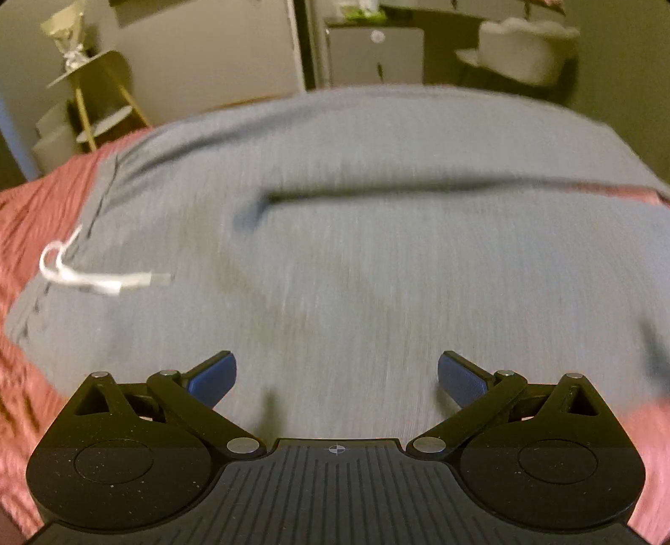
What's the z-distance of the spot at (422,229) from the camera? -> The spot at (422,229) sits about 261 mm away.
How far away from the viewer does the spot at (591,262) sit? -> Around 236 mm.
Is it the white drawstring or the spot at (444,154) that's closer to the camera? -> The nearer one is the white drawstring.
